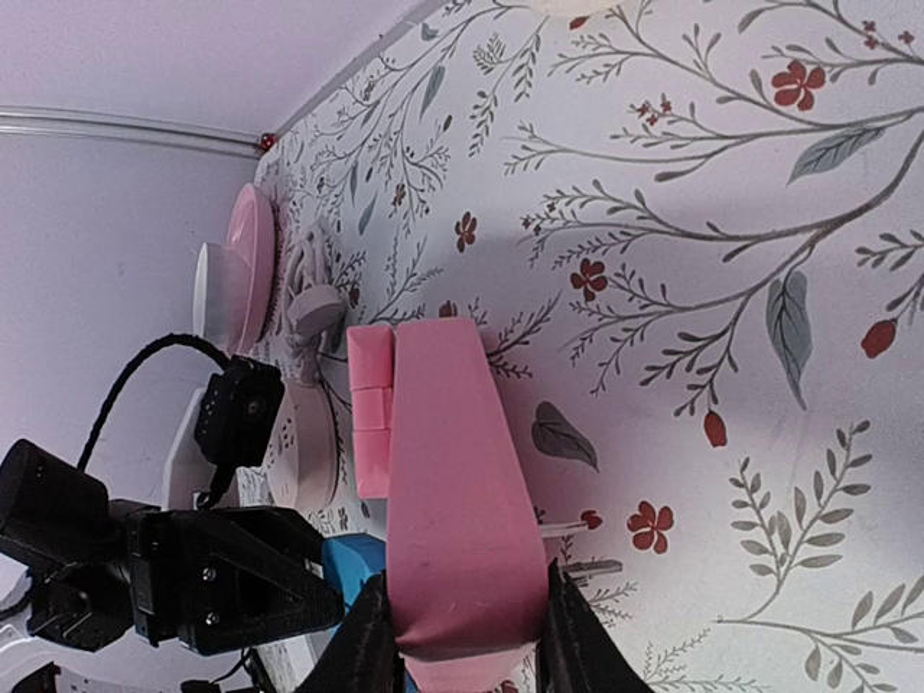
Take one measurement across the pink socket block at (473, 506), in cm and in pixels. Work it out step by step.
Actual size ~ 2.9 cm
Edges: (390, 506), (532, 506)
Size in pixels = 532 - 390 = 142 px
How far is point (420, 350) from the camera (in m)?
0.16
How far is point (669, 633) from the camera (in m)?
0.12
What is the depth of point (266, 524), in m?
0.22
